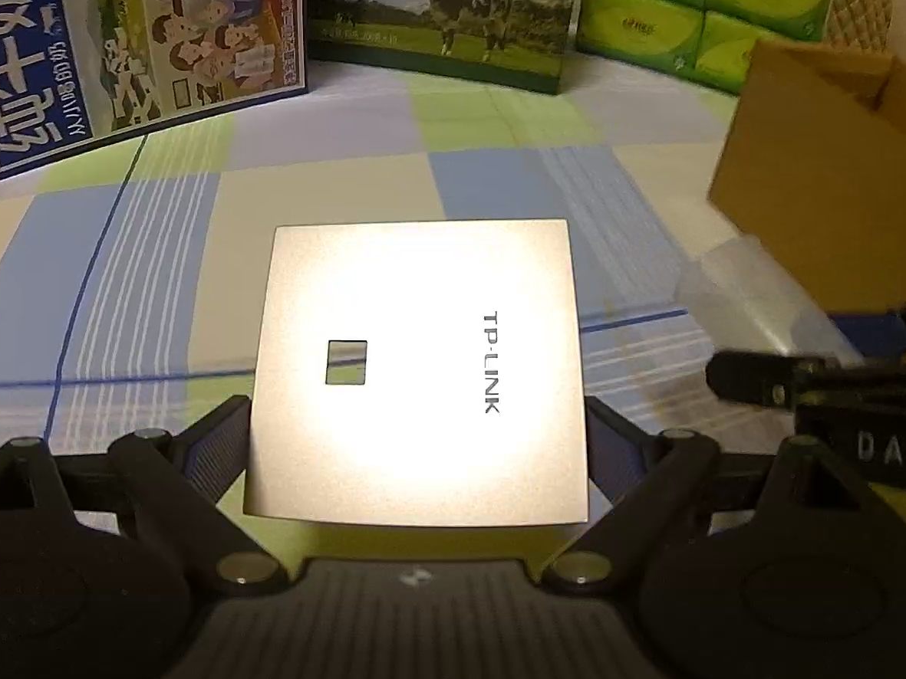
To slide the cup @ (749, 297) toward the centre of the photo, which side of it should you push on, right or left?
Right.
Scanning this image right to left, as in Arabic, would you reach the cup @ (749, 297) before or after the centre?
Before.
